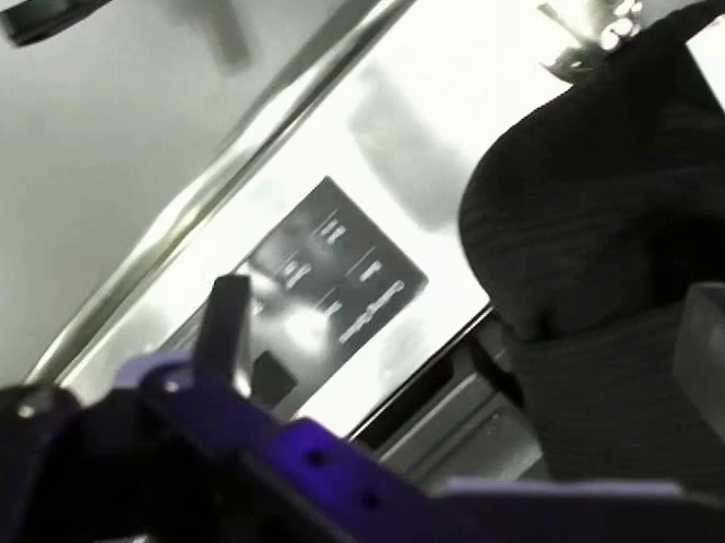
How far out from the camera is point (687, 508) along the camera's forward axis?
98 millimetres

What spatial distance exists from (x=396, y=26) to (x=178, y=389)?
323 mm

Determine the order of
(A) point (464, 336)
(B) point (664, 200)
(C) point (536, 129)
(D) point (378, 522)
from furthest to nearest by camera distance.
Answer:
(A) point (464, 336) → (C) point (536, 129) → (B) point (664, 200) → (D) point (378, 522)

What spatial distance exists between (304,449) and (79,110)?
1.330ft

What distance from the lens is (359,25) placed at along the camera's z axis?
0.42 metres

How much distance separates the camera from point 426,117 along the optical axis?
408 mm

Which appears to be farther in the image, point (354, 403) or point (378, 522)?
point (354, 403)

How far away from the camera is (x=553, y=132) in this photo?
0.36 meters

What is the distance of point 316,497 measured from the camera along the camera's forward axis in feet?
0.28

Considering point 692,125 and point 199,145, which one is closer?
point 692,125

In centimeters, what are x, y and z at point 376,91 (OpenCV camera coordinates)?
(0.7, -9.3, 40.7)

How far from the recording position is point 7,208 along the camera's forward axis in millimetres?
471

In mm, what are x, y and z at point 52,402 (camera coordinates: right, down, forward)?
(-41, 17, 105)

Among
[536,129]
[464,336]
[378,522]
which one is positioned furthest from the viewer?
[464,336]

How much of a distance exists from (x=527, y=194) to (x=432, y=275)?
0.315 feet

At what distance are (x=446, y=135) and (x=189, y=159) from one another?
0.483ft

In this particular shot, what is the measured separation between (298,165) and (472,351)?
132 millimetres

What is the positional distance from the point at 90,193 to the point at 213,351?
0.37 metres

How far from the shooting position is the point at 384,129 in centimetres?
41.1

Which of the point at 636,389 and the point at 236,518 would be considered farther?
the point at 636,389

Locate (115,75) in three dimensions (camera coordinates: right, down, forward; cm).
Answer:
(-14.0, -11.1, 44.3)

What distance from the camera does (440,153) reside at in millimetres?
411

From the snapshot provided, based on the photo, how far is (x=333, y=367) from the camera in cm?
44.2
